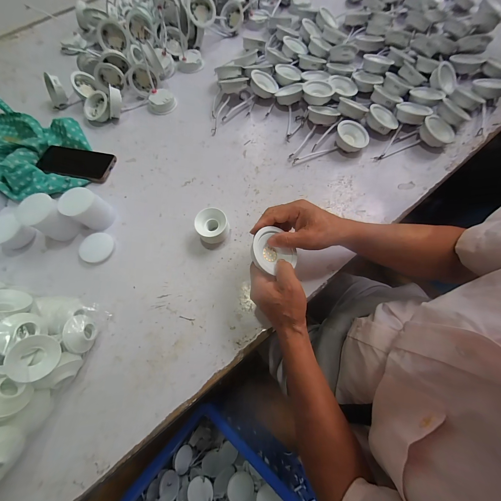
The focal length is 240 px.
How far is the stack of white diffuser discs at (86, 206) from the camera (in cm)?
44.6
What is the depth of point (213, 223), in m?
0.408
